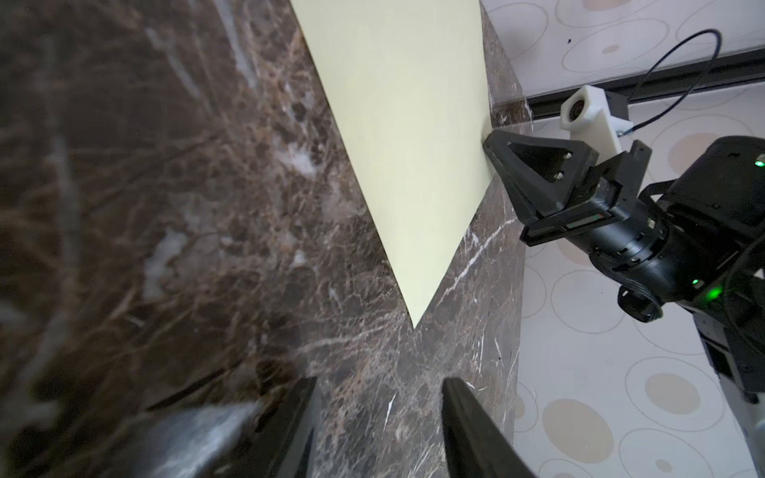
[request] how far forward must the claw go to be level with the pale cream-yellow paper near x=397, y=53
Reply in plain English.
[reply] 9.1 centimetres or so.
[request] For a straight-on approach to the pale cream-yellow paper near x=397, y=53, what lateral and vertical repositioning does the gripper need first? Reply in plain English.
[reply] Shift 0.9 centimetres right and 10.4 centimetres up.
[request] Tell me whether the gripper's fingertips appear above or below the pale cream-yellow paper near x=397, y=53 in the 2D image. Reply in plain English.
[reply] In the 2D image, the gripper's fingertips are below the pale cream-yellow paper near x=397, y=53.
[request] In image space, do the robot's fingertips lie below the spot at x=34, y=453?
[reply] No.
